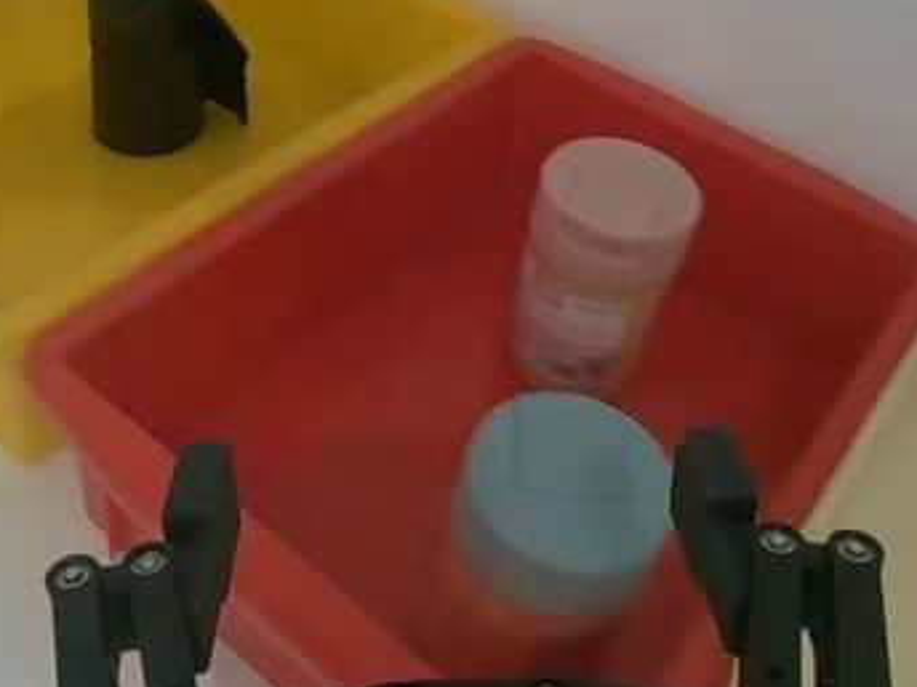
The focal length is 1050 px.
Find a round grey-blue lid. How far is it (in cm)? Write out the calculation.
Location: (563, 485)
Opposite edges: (544, 610), (586, 399)
Apparent size = sqrt((586 - 544)^2 + (610 - 399)^2) = 215 px
Real size: about 5.1 cm
Depth = focal length * real size / apparent size = 1050 * 5.1 / 215 = 24.9 cm
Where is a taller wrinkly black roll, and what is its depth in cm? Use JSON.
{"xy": [169, 57], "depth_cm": 40.3}
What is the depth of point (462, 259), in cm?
40.6
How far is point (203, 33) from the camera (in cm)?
41.3
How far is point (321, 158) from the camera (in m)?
0.338
